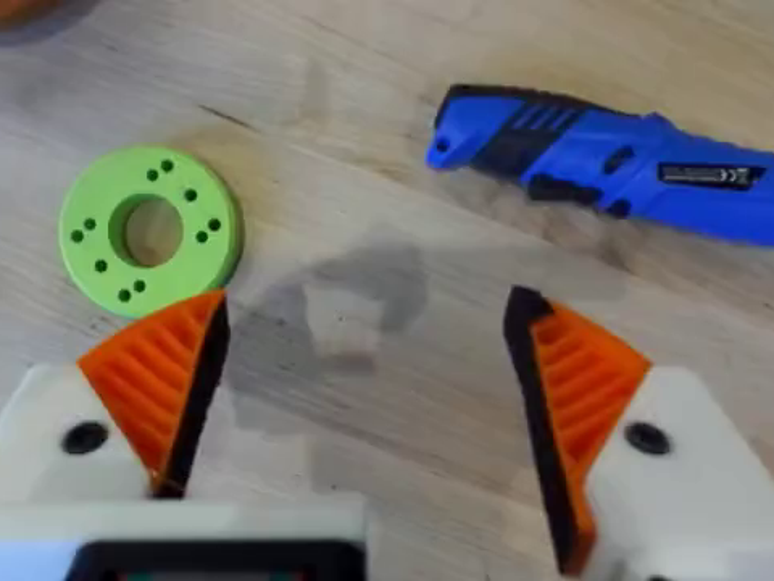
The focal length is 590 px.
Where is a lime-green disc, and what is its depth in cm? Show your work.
Pixel: (141, 175)
Opposite edges: (62, 258), (230, 195)
Size in the image = sqrt((230 - 62)^2 + (258 - 195)^2) = 179 px
Actual size: about 9.0 cm
Distance = focal length * actual size / size in the image = 590 * 9.0 / 179 = 29.7 cm
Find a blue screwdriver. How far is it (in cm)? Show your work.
Pixel: (610, 160)
Opposite edges: (639, 217), (660, 115)
Size in the image = sqrt((660 - 639)^2 + (217 - 115)^2) = 104 px
Actual size: about 4.9 cm
Distance = focal length * actual size / size in the image = 590 * 4.9 / 104 = 27.8 cm
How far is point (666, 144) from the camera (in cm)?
27.5
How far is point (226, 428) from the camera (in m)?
0.315
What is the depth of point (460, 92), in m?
0.289
